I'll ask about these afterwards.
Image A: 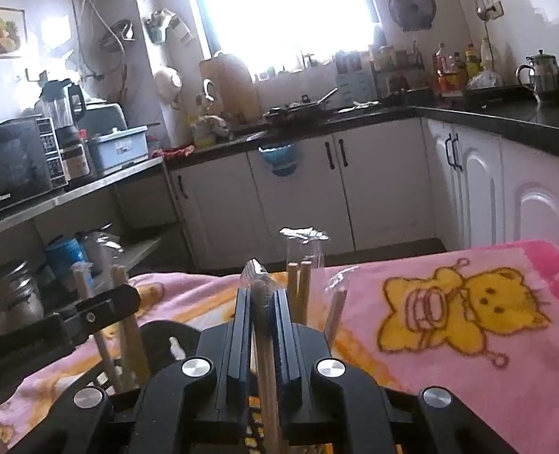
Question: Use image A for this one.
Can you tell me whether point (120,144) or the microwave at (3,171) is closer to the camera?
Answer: The microwave at (3,171).

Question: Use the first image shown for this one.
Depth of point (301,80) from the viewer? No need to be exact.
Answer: Roughly 2.0 m.

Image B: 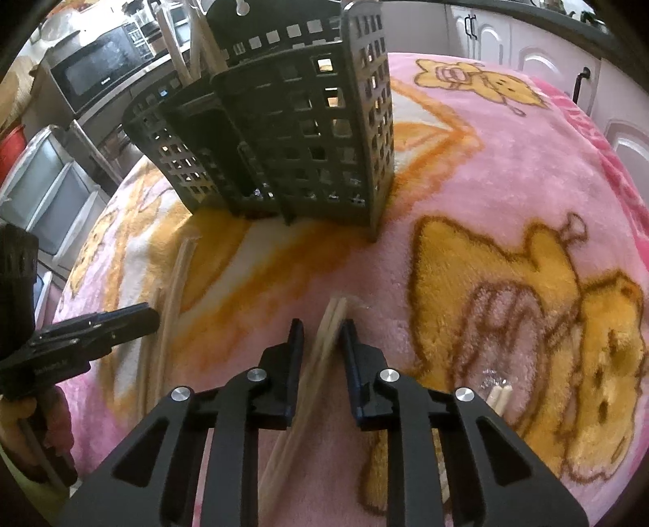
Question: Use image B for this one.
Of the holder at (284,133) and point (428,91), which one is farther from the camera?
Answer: Point (428,91).

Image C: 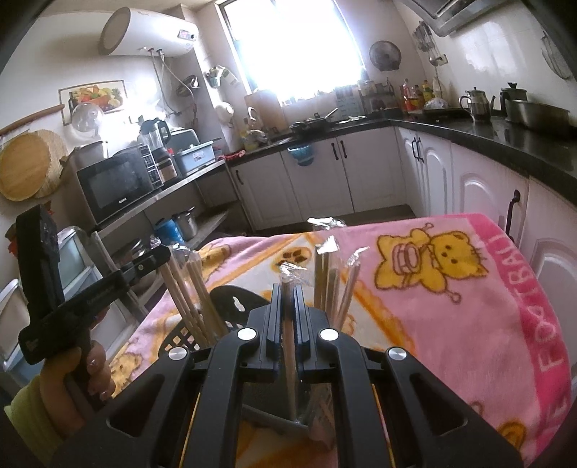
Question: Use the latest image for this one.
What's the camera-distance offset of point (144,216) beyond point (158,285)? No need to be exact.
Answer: Roughly 0.4 m.

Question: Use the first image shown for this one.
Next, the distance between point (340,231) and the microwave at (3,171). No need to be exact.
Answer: Roughly 1.4 m.

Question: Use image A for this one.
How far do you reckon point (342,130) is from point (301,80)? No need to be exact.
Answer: Roughly 0.7 m.

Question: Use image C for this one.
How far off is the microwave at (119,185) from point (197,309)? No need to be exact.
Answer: Roughly 0.9 m.

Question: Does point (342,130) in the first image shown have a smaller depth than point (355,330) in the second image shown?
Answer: No.

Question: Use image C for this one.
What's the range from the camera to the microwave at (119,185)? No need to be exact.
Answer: Roughly 0.8 m.

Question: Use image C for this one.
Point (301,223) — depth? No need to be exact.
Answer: Roughly 1.8 m.

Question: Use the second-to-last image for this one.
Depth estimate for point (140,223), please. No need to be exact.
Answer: Roughly 0.2 m.

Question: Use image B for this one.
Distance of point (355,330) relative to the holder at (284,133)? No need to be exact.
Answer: Roughly 0.1 m.

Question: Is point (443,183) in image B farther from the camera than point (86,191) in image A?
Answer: No.

